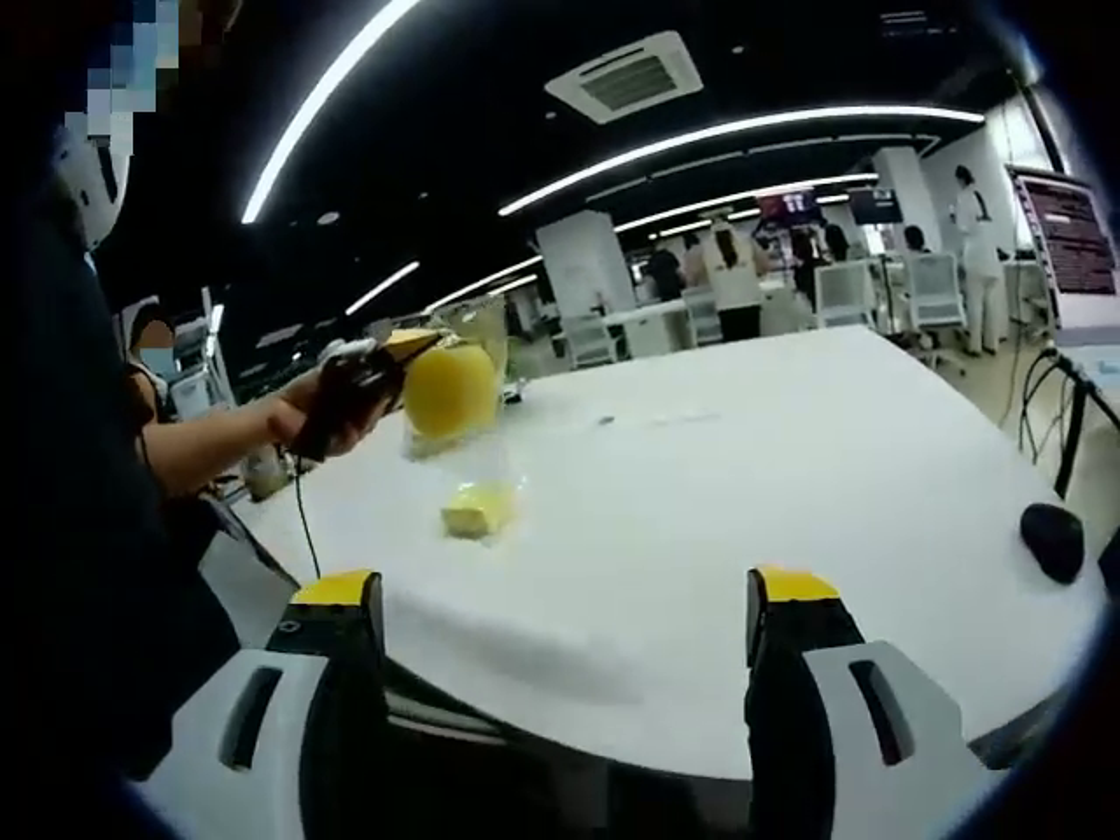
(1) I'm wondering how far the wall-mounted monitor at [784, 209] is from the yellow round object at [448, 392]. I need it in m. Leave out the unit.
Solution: 3.495
